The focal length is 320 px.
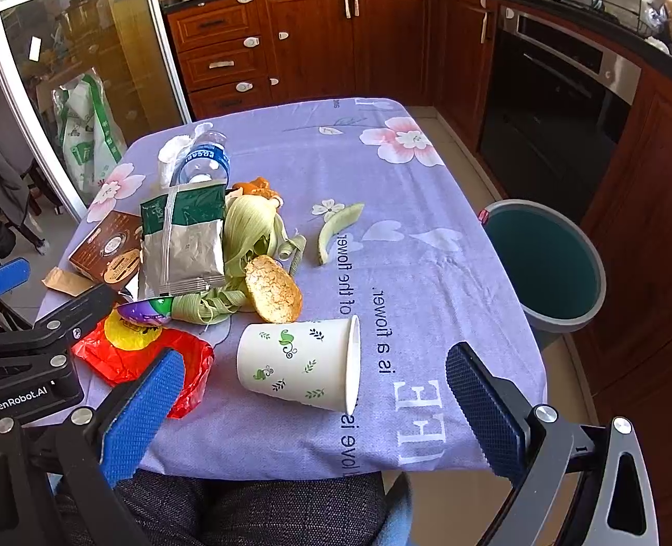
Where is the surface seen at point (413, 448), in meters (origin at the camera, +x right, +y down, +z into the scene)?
(0.061, 0.135, 0.213)

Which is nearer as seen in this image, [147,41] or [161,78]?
[147,41]

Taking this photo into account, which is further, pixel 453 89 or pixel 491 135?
pixel 453 89

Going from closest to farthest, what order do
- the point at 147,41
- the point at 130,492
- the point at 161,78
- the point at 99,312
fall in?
the point at 99,312, the point at 130,492, the point at 147,41, the point at 161,78

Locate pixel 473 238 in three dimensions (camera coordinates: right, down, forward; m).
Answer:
(0.159, -0.038, 0.341)

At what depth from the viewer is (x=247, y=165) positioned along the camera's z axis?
1.478 feet

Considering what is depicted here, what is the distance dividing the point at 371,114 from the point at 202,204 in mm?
388

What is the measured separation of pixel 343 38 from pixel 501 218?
3.953ft

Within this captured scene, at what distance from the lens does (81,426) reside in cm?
5.5

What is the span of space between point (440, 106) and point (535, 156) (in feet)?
2.63

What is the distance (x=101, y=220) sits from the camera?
1.316 feet

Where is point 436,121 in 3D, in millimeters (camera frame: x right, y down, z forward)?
(538, -783, 1470)

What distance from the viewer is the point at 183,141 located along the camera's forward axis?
0.31 m

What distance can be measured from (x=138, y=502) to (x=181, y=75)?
163.4cm

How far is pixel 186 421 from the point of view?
0.23m

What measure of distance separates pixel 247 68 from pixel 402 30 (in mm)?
751

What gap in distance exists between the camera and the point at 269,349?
8.27 inches

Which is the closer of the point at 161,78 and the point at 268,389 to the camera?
the point at 268,389

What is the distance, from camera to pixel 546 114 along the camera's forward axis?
0.64 m

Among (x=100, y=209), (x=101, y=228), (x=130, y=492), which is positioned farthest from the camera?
(x=100, y=209)

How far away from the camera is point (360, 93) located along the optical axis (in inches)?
54.81

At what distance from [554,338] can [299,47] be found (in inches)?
57.22

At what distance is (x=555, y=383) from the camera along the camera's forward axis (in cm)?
66.6
